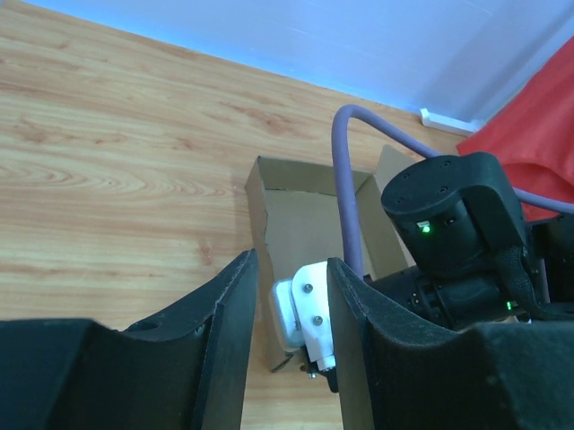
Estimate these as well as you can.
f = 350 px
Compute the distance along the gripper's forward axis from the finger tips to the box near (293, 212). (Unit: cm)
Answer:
25.6
